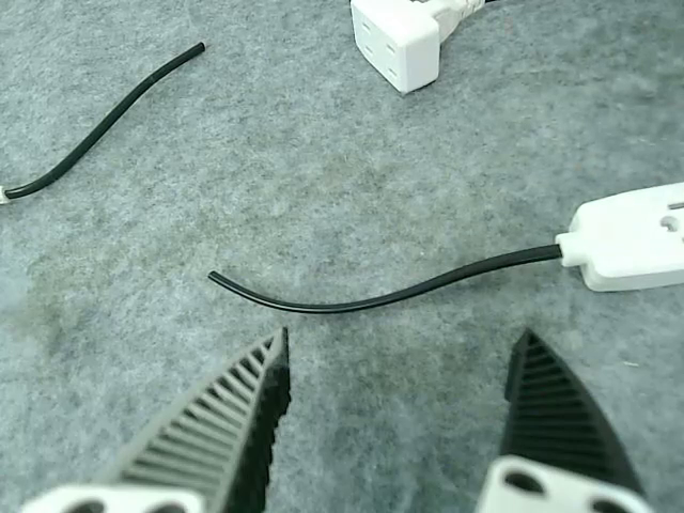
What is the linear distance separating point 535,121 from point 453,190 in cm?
4.7

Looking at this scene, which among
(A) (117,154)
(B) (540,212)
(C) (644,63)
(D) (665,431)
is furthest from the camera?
(A) (117,154)

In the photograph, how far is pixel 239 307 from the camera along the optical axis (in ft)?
0.61

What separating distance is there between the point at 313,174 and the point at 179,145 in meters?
0.07

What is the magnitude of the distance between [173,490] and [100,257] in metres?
0.16

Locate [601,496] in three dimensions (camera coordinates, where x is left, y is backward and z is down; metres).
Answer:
(-0.036, -0.067, 0.033)

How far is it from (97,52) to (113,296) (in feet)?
0.54

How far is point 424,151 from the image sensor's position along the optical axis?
0.671ft

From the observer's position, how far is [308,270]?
0.618 ft

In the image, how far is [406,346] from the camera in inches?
6.61

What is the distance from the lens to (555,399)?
0.296 feet

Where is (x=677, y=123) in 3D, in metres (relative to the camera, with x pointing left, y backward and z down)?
(-0.131, -0.188, -0.052)

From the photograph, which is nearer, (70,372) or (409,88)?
(70,372)

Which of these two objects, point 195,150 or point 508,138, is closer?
point 508,138

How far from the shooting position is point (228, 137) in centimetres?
22.9

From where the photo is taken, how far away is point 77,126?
0.25 m

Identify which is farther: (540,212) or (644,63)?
(644,63)

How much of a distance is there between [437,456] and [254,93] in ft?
0.60

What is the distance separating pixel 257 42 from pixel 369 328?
17.3 cm

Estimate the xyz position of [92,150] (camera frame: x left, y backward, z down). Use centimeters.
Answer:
(12.3, -24.1, -5.4)

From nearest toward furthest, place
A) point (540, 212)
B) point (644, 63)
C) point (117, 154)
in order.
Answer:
point (540, 212), point (644, 63), point (117, 154)

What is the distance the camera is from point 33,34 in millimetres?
301

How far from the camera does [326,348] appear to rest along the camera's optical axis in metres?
0.17
